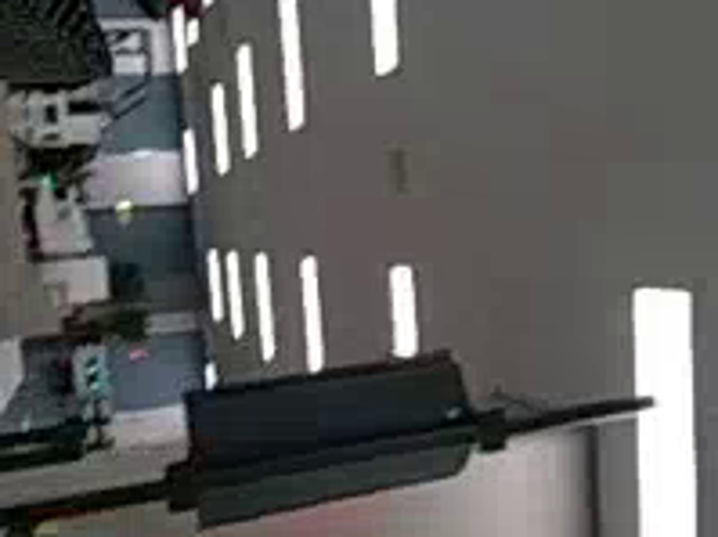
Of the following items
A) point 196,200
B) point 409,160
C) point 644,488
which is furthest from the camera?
point 196,200

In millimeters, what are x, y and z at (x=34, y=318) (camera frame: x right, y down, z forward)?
(-2700, 429, 6673)

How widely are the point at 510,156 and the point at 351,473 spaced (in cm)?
194.3

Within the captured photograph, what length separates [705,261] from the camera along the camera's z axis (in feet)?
7.478

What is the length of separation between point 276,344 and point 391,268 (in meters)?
3.971

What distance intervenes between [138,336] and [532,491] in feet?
38.446

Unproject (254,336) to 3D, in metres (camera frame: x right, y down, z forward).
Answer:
(-1.294, 0.868, 9.883)

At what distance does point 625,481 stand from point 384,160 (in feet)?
9.258

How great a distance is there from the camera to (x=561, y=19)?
2.959 metres

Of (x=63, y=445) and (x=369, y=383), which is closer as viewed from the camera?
(x=369, y=383)

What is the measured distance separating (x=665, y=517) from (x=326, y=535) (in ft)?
3.750

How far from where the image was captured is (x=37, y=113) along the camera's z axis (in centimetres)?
890.6

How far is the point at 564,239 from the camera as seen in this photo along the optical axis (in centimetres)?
304.3

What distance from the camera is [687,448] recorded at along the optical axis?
7.883 ft

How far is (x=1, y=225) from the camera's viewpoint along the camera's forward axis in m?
6.976

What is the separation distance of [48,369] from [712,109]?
10690 mm

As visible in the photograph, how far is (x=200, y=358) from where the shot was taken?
14030 millimetres

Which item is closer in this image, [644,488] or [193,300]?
[644,488]

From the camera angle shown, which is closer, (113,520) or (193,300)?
(113,520)

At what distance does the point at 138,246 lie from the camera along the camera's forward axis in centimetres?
1370.4

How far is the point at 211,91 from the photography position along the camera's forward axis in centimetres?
1131.2

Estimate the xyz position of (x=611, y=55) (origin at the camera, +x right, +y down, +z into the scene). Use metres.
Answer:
(0.867, -0.728, 2.669)

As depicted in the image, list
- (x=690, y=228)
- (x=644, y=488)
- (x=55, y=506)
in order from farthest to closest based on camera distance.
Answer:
(x=644, y=488), (x=690, y=228), (x=55, y=506)
